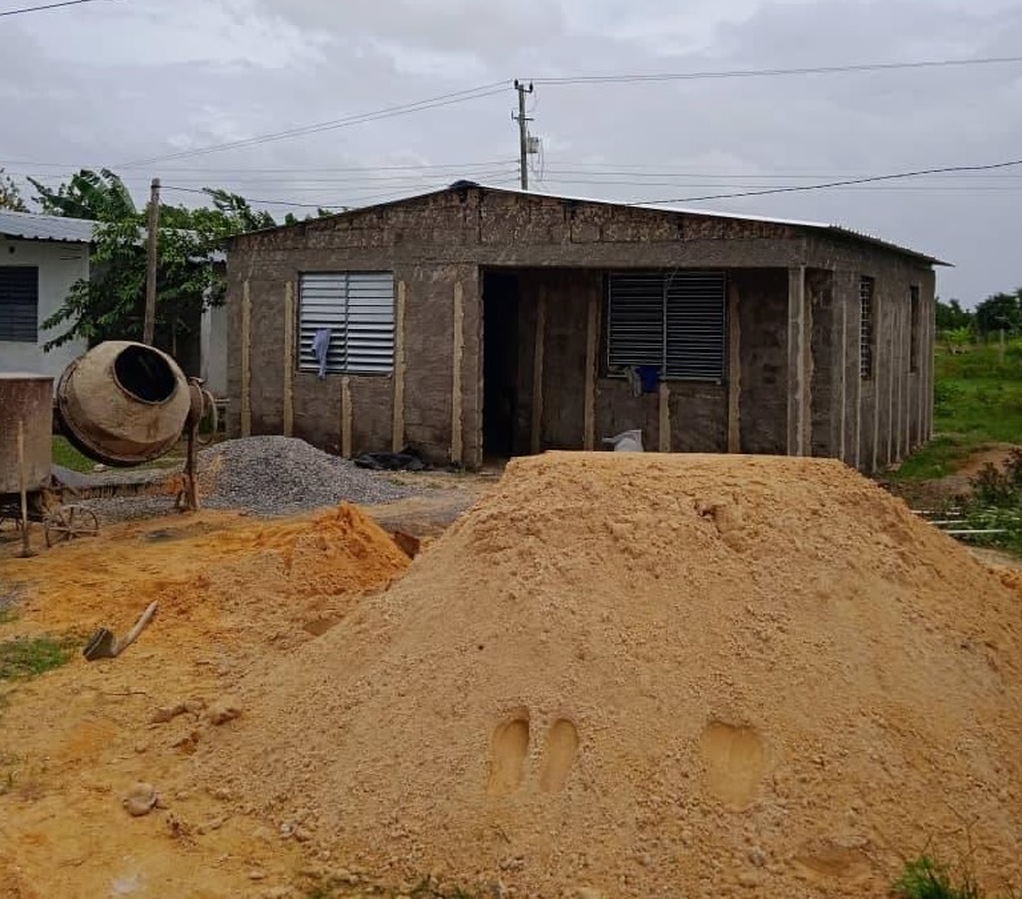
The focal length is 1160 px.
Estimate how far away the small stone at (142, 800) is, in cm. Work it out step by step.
Opposite edges: (123, 800), (158, 800)
Actual size ≈ 14.8 cm
Size in the image = 158 - 123 = 35 px
Depth = focal length × actual size / size in the image = 1160 × 14.8 / 35 = 490.5 cm
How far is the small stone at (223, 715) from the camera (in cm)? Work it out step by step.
Opposite edges: (207, 719), (239, 706)
Actual size ≈ 16.1 cm
Size in the image = √((239 - 207)² + (719 - 706)²) = 35 px
Depth = focal length × actual size / size in the image = 1160 × 16.1 / 35 = 533.6 cm
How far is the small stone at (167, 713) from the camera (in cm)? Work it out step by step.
Opposite edges: (151, 719), (188, 710)
Actual size ≈ 19.0 cm
Size in the image = √((188 - 151)² + (719 - 710)²) = 38 px
Depth = focal length × actual size / size in the image = 1160 × 19.0 / 38 = 580.0 cm
